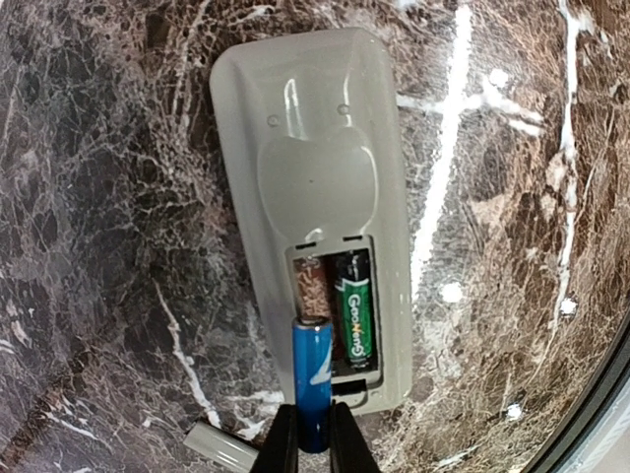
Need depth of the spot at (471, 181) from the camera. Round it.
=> 11 cm
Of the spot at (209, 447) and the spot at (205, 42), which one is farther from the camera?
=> the spot at (209, 447)
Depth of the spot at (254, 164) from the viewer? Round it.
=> 8 cm
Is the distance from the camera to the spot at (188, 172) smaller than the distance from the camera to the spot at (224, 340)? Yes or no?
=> yes
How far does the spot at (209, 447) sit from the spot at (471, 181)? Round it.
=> 17 cm
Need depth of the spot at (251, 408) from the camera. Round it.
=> 14 cm
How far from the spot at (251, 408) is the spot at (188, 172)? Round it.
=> 11 cm
